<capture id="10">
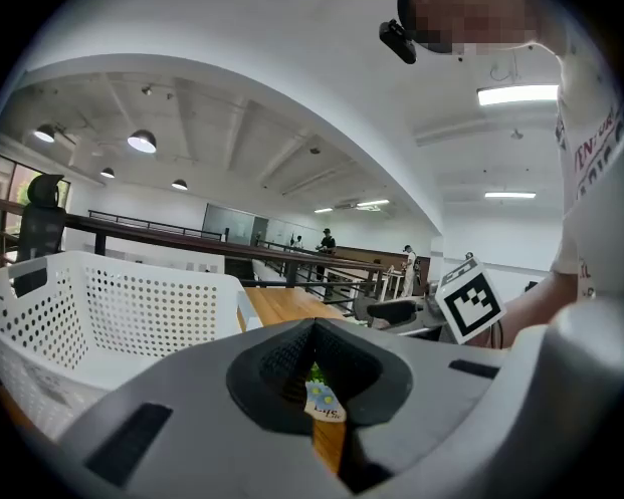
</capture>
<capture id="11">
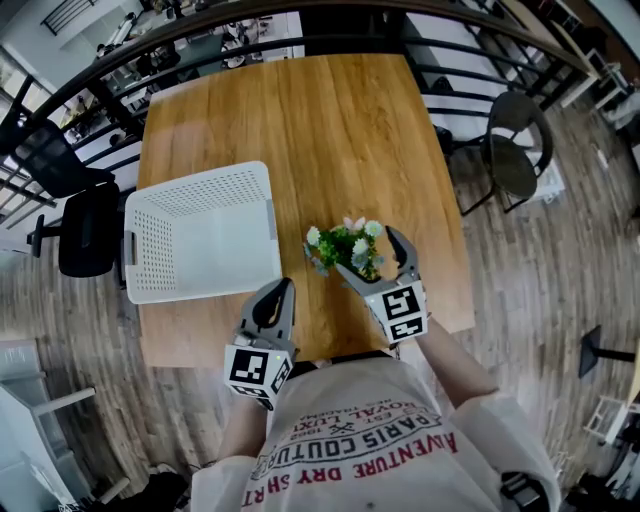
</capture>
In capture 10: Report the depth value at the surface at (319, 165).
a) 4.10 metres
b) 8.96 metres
a
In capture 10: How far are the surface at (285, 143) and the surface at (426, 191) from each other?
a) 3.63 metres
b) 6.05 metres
a
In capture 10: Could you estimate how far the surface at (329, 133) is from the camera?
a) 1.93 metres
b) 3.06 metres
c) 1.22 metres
c
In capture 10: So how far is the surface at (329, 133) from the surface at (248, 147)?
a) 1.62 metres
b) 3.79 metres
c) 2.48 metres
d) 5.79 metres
b
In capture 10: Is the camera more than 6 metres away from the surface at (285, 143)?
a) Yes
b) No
b
